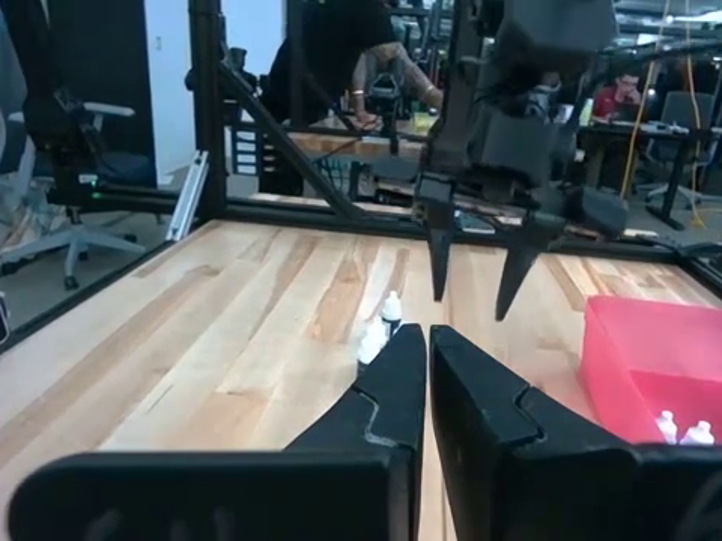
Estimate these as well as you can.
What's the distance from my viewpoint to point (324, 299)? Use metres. 0.542 metres
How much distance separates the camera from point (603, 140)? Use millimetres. 3938 millimetres
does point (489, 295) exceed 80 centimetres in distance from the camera No
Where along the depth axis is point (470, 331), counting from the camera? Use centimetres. 49.1 centimetres
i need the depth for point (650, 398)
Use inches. 15.6 inches
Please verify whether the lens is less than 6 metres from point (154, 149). Yes
